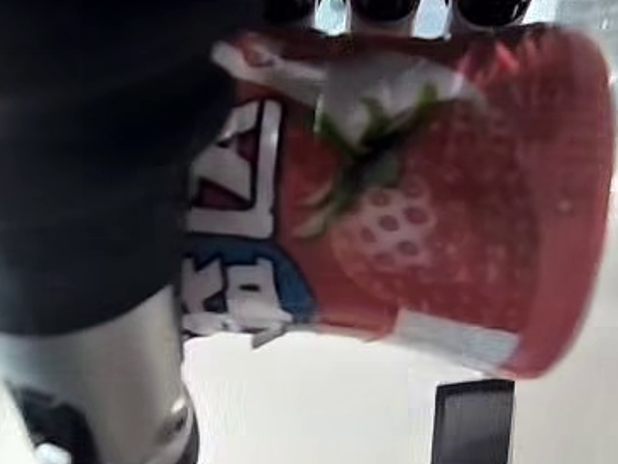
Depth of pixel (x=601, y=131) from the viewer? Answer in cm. 8.6
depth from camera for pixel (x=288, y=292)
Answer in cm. 9.7
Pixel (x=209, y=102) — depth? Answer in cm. 6.4
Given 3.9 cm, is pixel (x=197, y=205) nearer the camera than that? Nope
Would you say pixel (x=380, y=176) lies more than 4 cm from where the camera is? Yep
